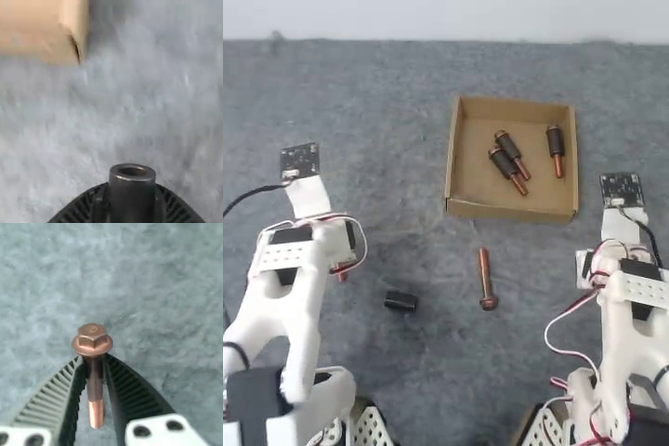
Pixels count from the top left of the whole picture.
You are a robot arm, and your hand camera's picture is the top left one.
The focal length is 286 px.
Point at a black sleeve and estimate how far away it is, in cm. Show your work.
Position in the image: (129, 213)
Opposite edges: (108, 211), (155, 212)
Size in pixels = √((155 − 108)² + (212 − 211)²) = 47 px
Actual size ≈ 2.0 cm
Depth = focal length × actual size ÷ size in pixels = 286 × 2.0 ÷ 47 = 12.2 cm
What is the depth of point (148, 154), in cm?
13.9
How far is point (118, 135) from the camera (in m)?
0.138
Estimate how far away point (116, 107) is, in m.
0.137
